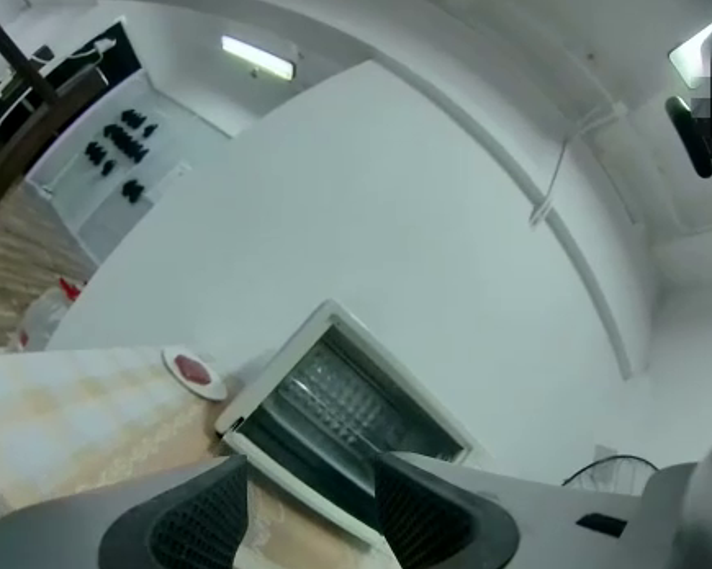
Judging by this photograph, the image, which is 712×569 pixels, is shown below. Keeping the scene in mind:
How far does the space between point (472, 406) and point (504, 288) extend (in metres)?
0.44

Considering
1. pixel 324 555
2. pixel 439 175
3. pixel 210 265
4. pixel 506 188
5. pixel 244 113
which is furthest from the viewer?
pixel 244 113

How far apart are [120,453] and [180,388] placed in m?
0.20

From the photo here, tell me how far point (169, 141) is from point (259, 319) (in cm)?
332.8

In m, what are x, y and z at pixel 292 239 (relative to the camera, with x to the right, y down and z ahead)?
(-0.181, -0.135, 0.708)

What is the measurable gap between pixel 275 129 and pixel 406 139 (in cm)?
47.3

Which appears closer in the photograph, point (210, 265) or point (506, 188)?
point (210, 265)

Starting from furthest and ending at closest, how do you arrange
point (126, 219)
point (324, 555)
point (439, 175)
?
point (126, 219)
point (439, 175)
point (324, 555)

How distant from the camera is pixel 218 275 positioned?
2.059 ft

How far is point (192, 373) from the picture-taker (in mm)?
347

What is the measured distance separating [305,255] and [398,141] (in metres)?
0.58

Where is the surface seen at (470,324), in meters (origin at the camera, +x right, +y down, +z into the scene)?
(0.389, 0.124, 0.816)

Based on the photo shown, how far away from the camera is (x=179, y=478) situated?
49 mm

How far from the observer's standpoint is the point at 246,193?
704 mm

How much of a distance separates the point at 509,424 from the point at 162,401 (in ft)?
3.56

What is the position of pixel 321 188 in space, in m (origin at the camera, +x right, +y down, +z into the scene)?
(-0.101, -0.303, 0.771)

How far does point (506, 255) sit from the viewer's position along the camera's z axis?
0.93m

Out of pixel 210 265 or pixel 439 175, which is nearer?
pixel 210 265

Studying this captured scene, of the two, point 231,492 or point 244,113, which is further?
point 244,113

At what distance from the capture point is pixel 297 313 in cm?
66.4

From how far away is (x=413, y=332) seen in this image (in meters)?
0.75

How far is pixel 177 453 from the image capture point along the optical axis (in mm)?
180

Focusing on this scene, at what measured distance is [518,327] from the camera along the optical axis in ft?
2.88
